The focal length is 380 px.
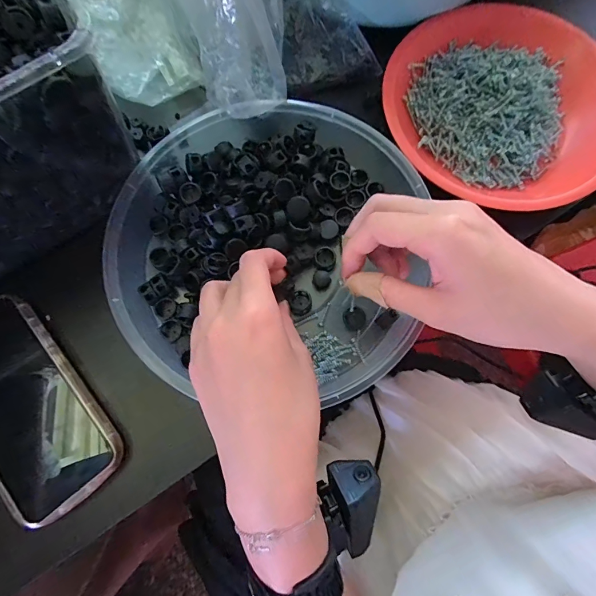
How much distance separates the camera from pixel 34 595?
48.7 cm

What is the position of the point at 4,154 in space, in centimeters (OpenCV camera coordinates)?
(-16.2, -7.9, 21.1)

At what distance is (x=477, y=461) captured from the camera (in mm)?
327

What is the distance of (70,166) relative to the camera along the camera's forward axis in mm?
248

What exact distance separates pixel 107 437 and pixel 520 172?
0.373 m

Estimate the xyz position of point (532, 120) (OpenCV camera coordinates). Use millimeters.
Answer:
(188, -143, 306)

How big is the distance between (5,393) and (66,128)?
0.342 metres

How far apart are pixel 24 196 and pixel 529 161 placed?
0.371 meters

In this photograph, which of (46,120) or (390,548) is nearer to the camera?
(46,120)

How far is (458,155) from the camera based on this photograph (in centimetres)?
31.7

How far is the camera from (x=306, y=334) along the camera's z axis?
11.15 inches

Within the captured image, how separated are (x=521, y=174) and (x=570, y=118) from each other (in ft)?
0.256

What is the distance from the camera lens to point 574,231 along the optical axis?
100.6 cm

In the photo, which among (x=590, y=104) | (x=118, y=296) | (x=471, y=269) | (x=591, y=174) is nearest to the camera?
(x=471, y=269)

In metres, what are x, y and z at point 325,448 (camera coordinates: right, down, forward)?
(0.033, 0.177, 0.448)

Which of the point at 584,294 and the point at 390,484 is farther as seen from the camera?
the point at 390,484

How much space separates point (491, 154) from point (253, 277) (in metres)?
0.232

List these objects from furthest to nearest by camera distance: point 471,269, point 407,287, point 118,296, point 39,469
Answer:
point 39,469 > point 118,296 > point 407,287 > point 471,269

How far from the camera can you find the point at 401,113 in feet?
1.043

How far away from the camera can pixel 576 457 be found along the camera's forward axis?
341mm

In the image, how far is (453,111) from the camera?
31.8cm

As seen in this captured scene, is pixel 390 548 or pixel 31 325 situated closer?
pixel 31 325

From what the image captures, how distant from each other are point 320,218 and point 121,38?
0.257m
